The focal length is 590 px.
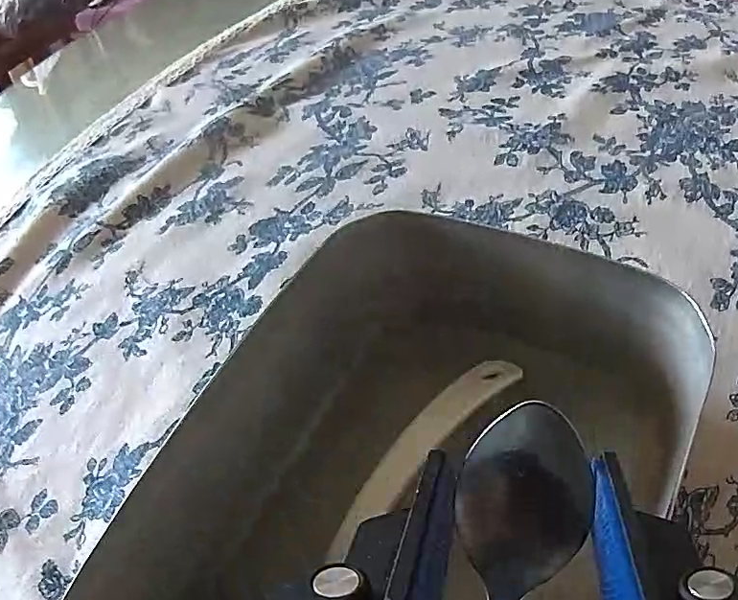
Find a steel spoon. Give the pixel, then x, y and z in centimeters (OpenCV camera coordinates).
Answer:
(518, 510), at (2.8, 4.1, 10.6)

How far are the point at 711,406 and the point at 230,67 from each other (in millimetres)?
438

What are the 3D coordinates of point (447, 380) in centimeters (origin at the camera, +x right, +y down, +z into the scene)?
(2.7, 2.8, 20.7)

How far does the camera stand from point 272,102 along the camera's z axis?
1.257 feet

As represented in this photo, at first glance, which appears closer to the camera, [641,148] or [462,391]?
[462,391]

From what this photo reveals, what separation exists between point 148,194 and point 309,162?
10.4 centimetres

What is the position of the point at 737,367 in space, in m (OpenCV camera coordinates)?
(0.132, 0.024, 0.183)

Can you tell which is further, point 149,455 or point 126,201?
point 126,201

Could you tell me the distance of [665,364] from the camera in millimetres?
159

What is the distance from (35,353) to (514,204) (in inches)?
9.97

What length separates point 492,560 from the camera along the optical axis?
106 mm

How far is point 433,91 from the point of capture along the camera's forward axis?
1.179ft

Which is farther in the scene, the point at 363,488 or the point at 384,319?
the point at 384,319

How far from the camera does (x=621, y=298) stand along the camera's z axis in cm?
16.1

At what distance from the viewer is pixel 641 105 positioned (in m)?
0.31

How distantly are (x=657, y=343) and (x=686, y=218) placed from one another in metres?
0.11

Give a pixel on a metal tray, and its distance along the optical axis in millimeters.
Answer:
[295,342], 186 millimeters

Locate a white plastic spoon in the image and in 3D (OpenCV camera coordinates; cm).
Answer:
(467,393), at (3.3, 3.2, 20.0)

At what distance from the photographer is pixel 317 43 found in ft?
1.50

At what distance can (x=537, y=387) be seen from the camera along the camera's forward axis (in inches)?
7.65
